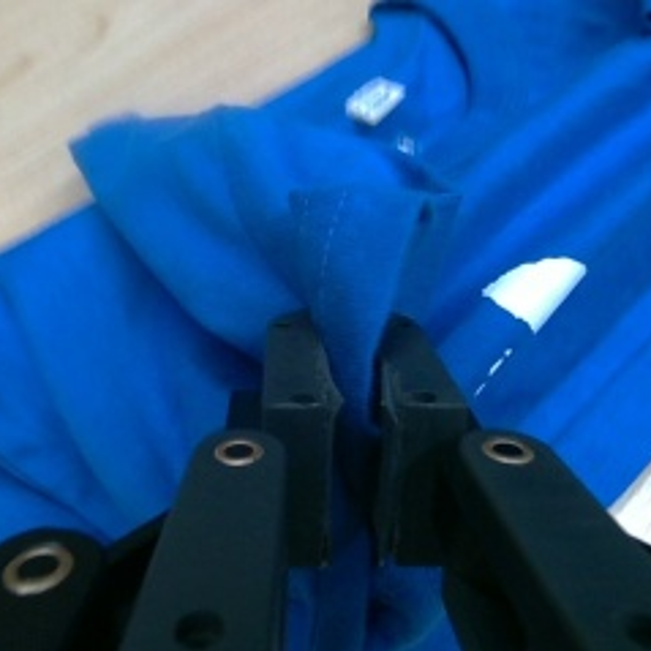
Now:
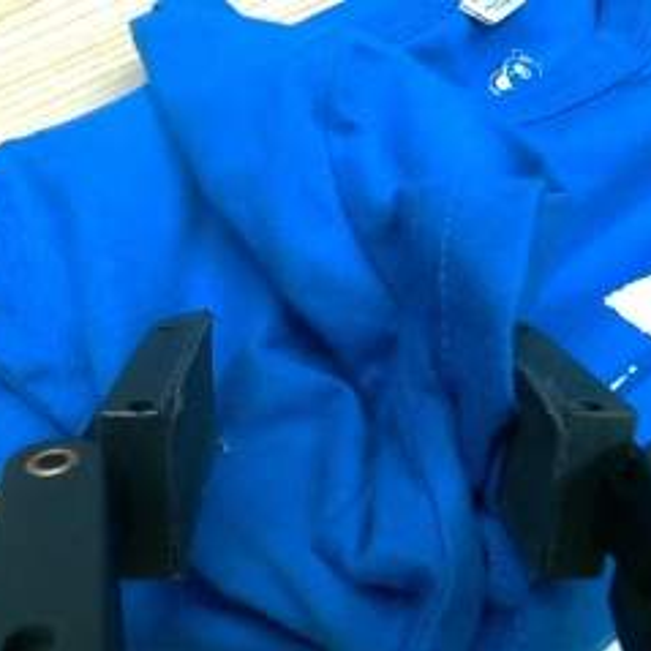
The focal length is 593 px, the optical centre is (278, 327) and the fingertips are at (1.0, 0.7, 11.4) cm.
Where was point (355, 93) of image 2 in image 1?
[251, 143]
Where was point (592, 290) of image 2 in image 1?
[473, 284]
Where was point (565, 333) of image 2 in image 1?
[450, 325]
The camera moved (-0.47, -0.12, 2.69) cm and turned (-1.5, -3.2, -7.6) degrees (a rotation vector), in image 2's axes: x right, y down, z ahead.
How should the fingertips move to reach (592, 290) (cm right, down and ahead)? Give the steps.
Match in image 1: (473, 284)
Lens distortion: small
With the camera's turn undone = (473, 284) rotated by (1.5, 3.2, 7.6) degrees = (516, 296)
Shift in x = 516 - 592 = -76 px
Pixels from centre = 516 - 278 = 238 px
Depth = (focal length × move right - pixels from centre × move ahead) / shift = (593 × (-0.47) - 238 × 2.69) / (-76) = (-278.71 - 640.22) / (-76) = -918.93 / (-76) = 12.1 cm
Right of the camera = (x - centre x) × depth / focal length = (592 - 278) × 12.1 / 593 = 6.4 cm
Down from the camera = (y - centre y) × depth / focal length = (290 - 327) × 12.1 / 593 = -0.8 cm
From the fingertips = (right, down, depth) - fingertips = (6.4, -0.8, 12.1) - (1.0, 0.7, 11.4) = (5.4, -1.5, 0.7) cm
Would closing now pinch that exact spot? no
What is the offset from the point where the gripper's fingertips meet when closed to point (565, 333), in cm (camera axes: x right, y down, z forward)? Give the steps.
Match in image 1: (450, 325)
Lens distortion: small
With the camera's turn undone = (450, 325) rotated by (1.5, 3.2, 7.6) degrees = (486, 335)
Shift in x = 486 - 565 = -79 px
Pixels from centre = 486 - 278 = 208 px
Depth = (focal length × move right - pixels from centre × move ahead) / shift = (593 × (-0.47) - 208 × 2.69) / (-79) = (-278.71 - 559.52) / (-79) = -838.23 / (-79) = 10.6 cm
Right of the camera = (x - centre x) × depth / focal length = (565 - 278) × 10.6 / 593 = 5.1 cm
Down from the camera = (y - centre y) × depth / focal length = (333 - 327) × 10.6 / 593 = 0.1 cm
From the fingertips = (right, down, depth) - fingertips = (5.1, 0.1, 10.6) - (1.0, 0.7, 11.4) = (4.1, -0.6, -0.8) cm
Would closing now pinch that exact spot? maybe
